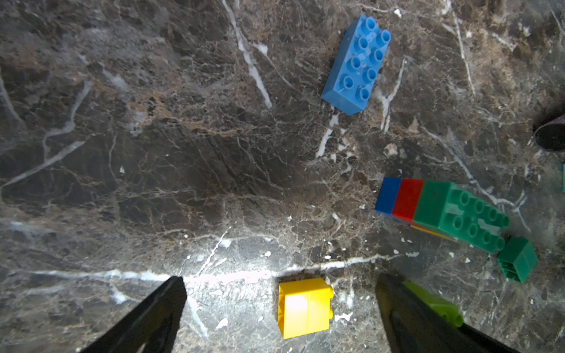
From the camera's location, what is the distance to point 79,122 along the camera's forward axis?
120 millimetres

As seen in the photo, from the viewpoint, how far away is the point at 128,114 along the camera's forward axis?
127mm

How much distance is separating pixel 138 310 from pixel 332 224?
14.2 cm

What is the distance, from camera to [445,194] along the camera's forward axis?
136 mm

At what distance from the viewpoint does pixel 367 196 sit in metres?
0.184

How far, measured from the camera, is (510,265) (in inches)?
9.56

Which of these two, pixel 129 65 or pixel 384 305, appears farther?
pixel 129 65

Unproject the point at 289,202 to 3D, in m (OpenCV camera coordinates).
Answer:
(0.010, 0.024, 0.161)

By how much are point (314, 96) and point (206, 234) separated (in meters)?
0.132

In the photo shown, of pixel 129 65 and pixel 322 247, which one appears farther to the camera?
pixel 322 247

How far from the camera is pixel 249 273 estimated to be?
0.503ft

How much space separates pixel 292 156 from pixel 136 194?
11.3cm

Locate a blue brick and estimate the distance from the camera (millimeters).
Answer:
(355,64), 152 millimeters

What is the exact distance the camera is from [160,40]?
0.432 ft

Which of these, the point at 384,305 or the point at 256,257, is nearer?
the point at 384,305

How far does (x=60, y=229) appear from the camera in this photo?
118 millimetres

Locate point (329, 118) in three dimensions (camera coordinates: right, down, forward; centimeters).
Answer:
(4.4, -4.3, 17.0)

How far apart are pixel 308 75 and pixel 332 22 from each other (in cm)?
5.0
